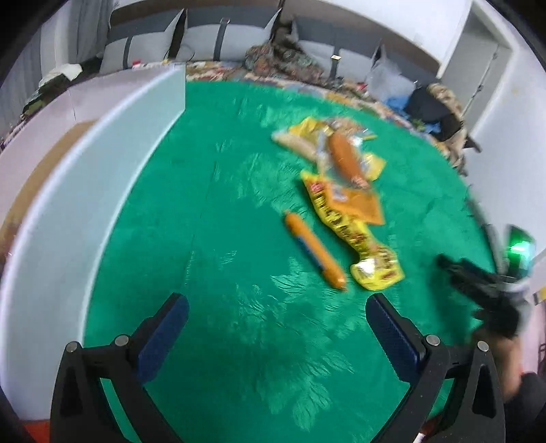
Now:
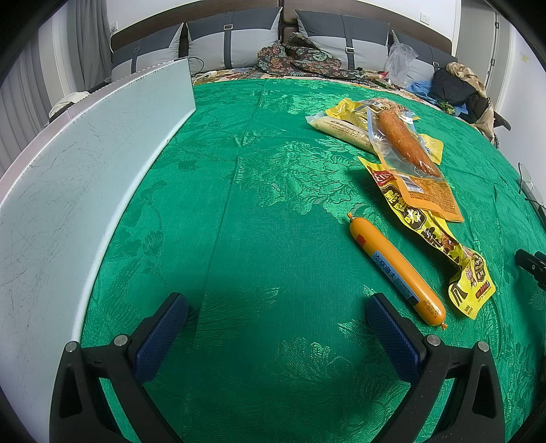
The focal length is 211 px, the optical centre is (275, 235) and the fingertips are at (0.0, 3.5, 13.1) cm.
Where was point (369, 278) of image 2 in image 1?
[294, 252]
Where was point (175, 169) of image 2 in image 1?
[168, 164]
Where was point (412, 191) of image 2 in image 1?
[336, 198]
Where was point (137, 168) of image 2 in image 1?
[138, 158]
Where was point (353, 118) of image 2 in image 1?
[310, 136]
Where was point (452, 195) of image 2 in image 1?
[378, 205]
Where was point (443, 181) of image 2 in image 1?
[370, 193]
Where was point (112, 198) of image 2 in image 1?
[122, 182]
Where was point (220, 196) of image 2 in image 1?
[202, 189]
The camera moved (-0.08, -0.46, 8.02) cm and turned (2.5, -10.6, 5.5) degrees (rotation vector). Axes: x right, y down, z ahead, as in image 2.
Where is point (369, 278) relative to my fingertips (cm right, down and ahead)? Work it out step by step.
In image 1: (294, 252)
Lens distortion: too large to triangulate
Estimated depth ≈ 12.2 cm
Right of the camera ≈ 5.9 cm
Down from the camera ≈ 2.7 cm
From the fingertips = (right, down, depth) - fingertips = (5.9, 2.7, 12.2) - (0.0, 3.5, 13.1) = (5.9, -0.8, -0.9) cm
Between the fingers? no
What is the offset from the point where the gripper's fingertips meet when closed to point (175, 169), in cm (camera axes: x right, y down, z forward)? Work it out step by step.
In image 1: (168, 164)
Lens distortion: too large to triangulate
Estimated depth ≈ 19.0 cm
Right of the camera ≈ -10.2 cm
Down from the camera ≈ -6.7 cm
From the fingertips = (right, down, depth) - fingertips = (-10.2, -6.7, 19.0) - (0.0, 3.5, 13.1) = (-10.2, -10.2, 5.9) cm
Between the fingers? no
